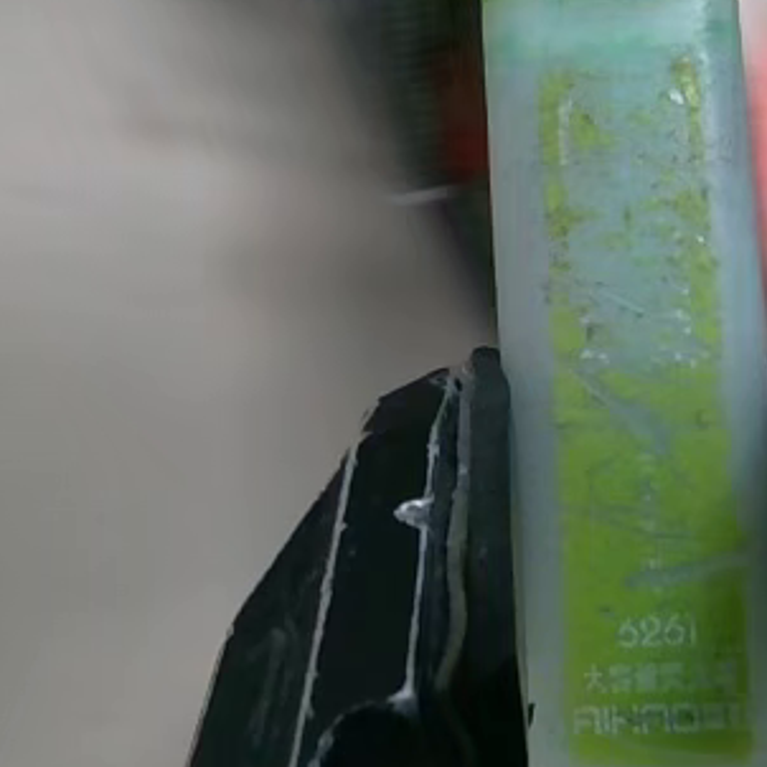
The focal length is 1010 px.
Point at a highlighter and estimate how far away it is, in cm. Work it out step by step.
Location: (615, 288)
Edges: (497, 271), (757, 250)
Apparent span = sqrt((757 - 497)**2 + (271 - 250)**2) = 261 px
Actual span ~ 2.3 cm
Distance = focal length * actual span / apparent span = 1010 * 2.3 / 261 = 8.9 cm
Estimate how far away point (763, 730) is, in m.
0.084
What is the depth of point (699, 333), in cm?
8.6
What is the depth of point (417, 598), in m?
0.062
